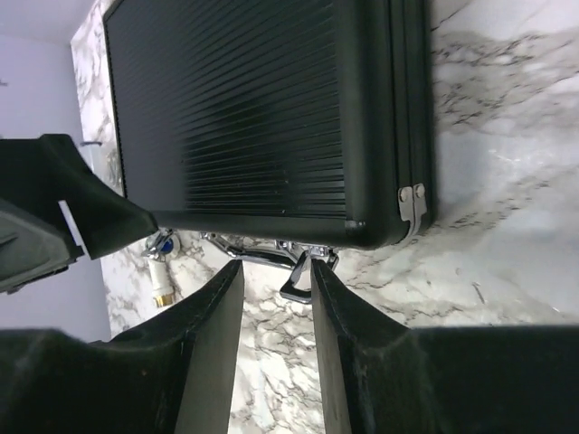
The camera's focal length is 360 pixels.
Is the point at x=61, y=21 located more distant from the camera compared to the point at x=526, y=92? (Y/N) Y
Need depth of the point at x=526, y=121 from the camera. About 0.154 m
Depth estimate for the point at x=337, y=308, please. About 0.089 m
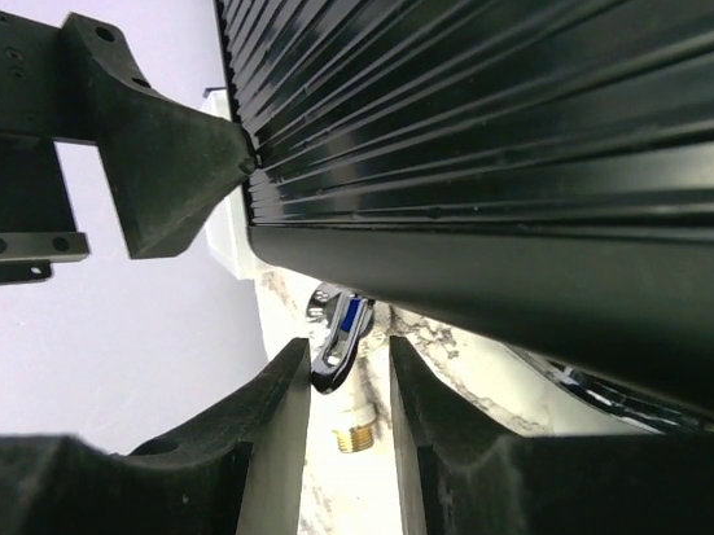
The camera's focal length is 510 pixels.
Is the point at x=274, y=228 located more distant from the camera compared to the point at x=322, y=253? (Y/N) Y
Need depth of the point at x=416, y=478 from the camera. About 0.061 m
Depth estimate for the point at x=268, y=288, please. About 0.510 m
